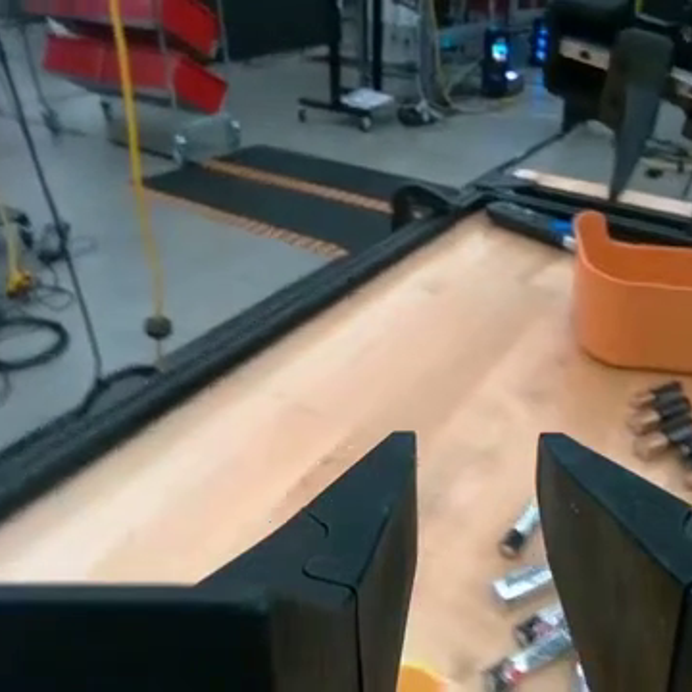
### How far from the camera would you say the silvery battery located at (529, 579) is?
Around 30.5 cm.

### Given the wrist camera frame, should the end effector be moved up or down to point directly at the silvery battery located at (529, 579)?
It's down.

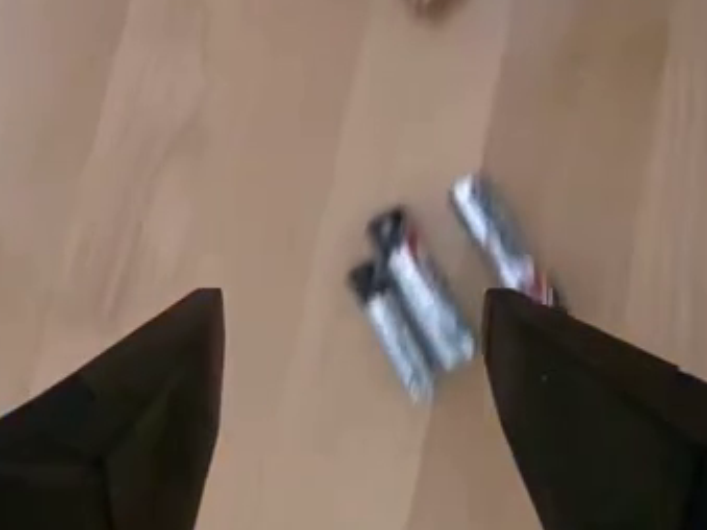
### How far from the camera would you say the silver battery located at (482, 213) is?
Around 20.4 cm.

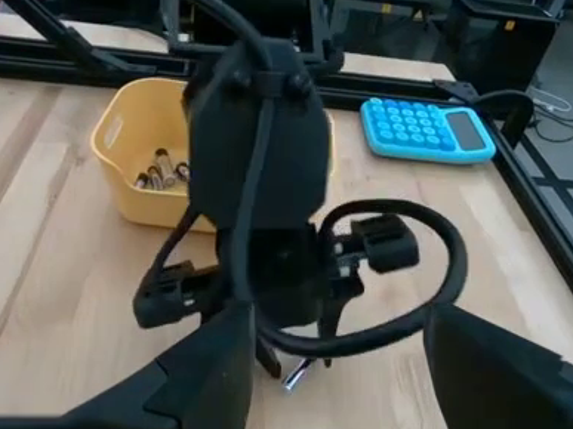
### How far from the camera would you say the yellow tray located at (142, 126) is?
Around 48.8 cm.

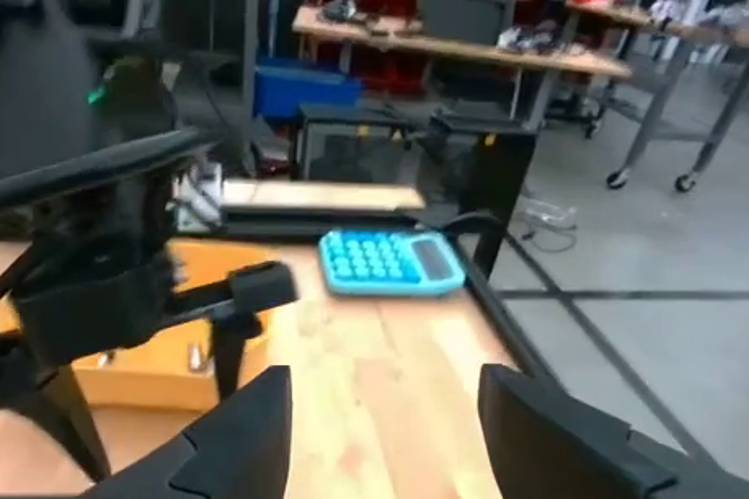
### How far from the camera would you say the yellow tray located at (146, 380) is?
Around 39.0 cm.

